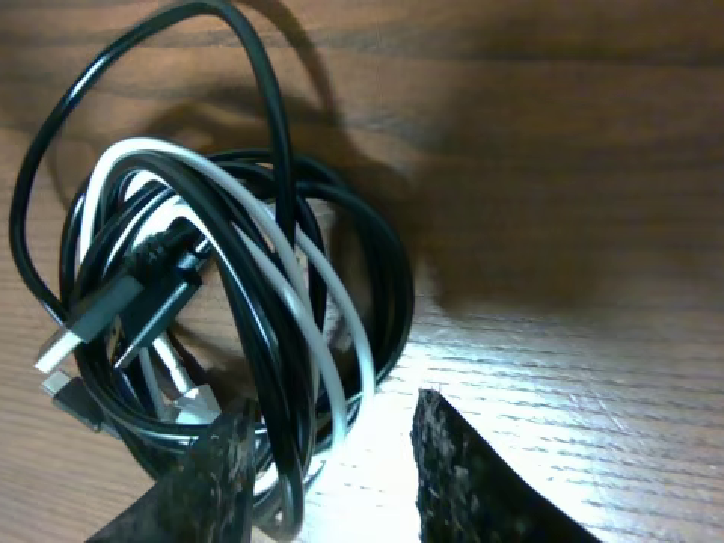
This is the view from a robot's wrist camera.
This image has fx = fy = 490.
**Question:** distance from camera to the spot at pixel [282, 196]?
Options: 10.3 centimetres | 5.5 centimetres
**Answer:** 10.3 centimetres

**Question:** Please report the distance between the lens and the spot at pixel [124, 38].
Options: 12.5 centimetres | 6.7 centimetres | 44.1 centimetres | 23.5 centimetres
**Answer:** 12.5 centimetres

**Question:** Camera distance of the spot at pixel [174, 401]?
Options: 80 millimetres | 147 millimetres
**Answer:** 147 millimetres

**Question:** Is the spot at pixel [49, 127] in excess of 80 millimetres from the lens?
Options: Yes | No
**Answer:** Yes

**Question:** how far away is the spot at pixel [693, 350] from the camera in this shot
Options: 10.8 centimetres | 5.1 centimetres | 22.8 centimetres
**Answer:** 10.8 centimetres

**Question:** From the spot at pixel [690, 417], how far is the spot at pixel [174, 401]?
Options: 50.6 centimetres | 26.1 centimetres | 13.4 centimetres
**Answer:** 13.4 centimetres

